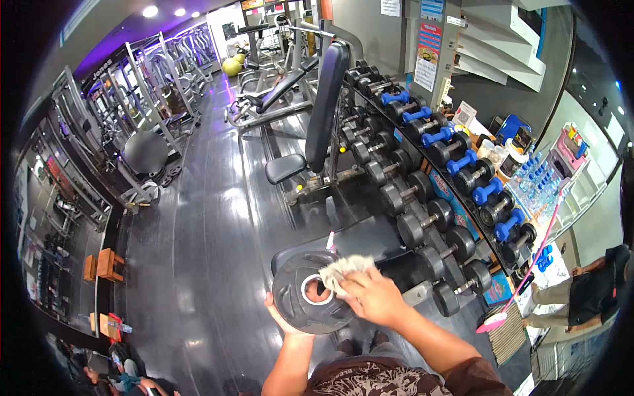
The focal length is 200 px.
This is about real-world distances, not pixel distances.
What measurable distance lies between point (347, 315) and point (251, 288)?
1366 millimetres

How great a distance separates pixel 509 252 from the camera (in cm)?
68.3

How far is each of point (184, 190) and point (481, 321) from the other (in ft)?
12.488

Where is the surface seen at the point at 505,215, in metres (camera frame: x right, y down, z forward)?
(0.929, 0.084, 0.752)

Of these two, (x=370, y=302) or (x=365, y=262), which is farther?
(x=365, y=262)

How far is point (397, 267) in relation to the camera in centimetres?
159.2

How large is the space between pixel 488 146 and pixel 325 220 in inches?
57.95

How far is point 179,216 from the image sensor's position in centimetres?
208.9

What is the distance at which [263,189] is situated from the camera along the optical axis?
7.078ft

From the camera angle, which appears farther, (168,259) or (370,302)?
(168,259)

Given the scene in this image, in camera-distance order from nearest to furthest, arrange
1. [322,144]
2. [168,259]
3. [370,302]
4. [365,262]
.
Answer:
[370,302]
[365,262]
[322,144]
[168,259]

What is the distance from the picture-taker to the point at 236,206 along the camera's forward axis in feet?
6.820

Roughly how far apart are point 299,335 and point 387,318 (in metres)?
0.181

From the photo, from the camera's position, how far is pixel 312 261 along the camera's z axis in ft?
1.397

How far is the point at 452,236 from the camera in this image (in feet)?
3.006

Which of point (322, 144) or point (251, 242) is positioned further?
point (251, 242)

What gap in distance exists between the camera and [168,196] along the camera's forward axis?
231.2 cm

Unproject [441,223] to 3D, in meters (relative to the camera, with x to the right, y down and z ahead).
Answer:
(0.649, 0.135, 1.018)

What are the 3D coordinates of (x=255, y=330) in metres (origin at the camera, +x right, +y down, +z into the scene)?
(-0.556, 1.028, 1.293)

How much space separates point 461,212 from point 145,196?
3978 mm

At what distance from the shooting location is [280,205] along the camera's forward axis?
6.577 feet

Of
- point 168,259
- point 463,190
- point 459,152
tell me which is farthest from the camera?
point 168,259

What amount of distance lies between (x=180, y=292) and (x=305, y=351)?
1895 mm
